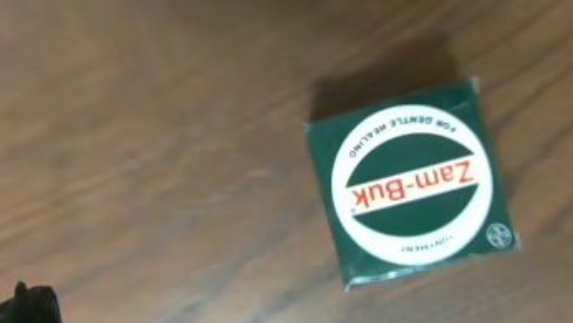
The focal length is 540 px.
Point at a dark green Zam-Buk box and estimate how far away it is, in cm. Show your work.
Location: (401, 153)
Opposite edges: (326, 207), (495, 163)
Size in the image = √((495 - 326)² + (207 - 163)²) = 175 px
True size ≈ 6.0 cm
Distance from the camera = focal length × true size / size in the image = 540 × 6.0 / 175 = 18.5 cm
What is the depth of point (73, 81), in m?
0.221
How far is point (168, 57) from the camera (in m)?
0.218
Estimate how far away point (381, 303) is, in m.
0.213
